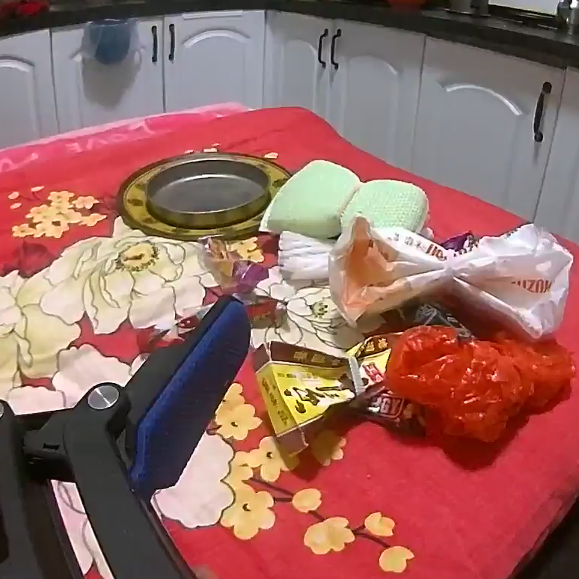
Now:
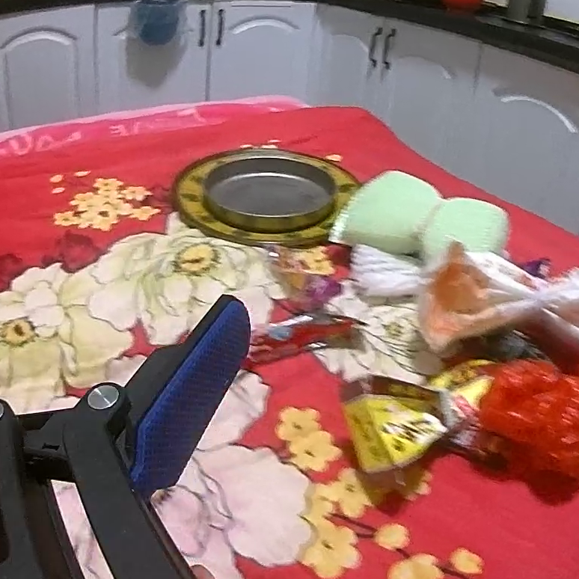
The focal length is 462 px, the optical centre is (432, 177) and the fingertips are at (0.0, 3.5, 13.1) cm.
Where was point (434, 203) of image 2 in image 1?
[353, 187]
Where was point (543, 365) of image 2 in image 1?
[446, 329]
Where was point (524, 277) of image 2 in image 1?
[432, 248]
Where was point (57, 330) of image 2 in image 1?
[13, 327]
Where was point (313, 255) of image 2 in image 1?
[245, 246]
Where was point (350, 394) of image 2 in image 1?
[259, 363]
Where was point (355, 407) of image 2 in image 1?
[263, 373]
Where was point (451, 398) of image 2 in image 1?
[361, 366]
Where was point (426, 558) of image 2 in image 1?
[339, 521]
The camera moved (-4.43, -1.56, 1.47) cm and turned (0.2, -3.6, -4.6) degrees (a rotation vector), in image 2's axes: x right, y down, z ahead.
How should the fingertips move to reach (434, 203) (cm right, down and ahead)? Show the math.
In image 1: (353, 187)
Lens distortion: small
Corrected for the turn = (353, 187) rotated by (-0.2, 3.6, 4.6) degrees = (382, 183)
Disparity in x = 382 - 434 = -52 px
Pixels from centre = 382 - 432 = -50 px
Depth = (focal length * move right - pixels from centre * move ahead) / disparity = (462 * (-4.43) - (-50) * 1.47) / (-52) = (-2046.66 - (-73.5)) / (-52) = -1973.16 / (-52) = 37.9 cm
Right of the camera = (x - centre x) * depth / focal length = (434 - 432) * 37.9 / 462 = 0.2 cm
Down from the camera = (y - centre y) * depth / focal length = (203 - 177) * 37.9 / 462 = 2.1 cm
From the fingertips = (right, down, depth) - fingertips = (0.2, 2.1, 37.9) - (0.0, 3.5, 13.1) = (0.2, -1.4, 24.8) cm
Is that point where the fingertips would close? no
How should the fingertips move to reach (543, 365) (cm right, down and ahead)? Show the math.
In image 1: (446, 329)
Lens distortion: too large to triangulate
Depth by eye ≈ 23.0 cm
Right of the camera ≈ 6.0 cm
Down from the camera ≈ 10.2 cm
From the fingertips = (right, down, depth) - fingertips = (6.0, 10.2, 23.0) - (0.0, 3.5, 13.1) = (6.0, 6.7, 9.9) cm
Is that point where the fingertips would close? no
